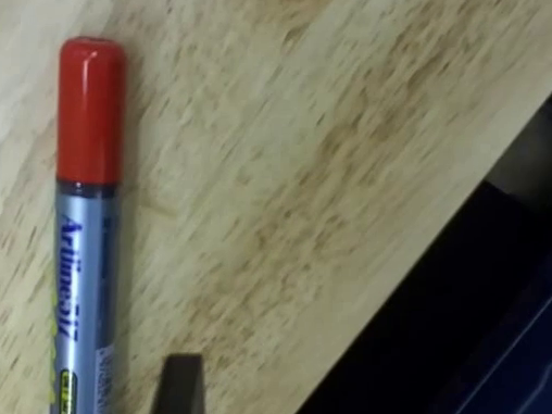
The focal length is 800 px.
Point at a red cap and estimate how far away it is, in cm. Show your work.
Location: (92, 57)
Endpoints: (88, 182), (93, 38)
Size in pixels = sqrt((93 - 88)^2 + (182 - 38)^2) = 144 px
True size: about 3.7 cm
Depth = focal length * true size / size in pixels = 800 * 3.7 / 144 = 20.6 cm
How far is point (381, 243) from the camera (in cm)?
24.9
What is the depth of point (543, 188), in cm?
92.3
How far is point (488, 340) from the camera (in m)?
0.588
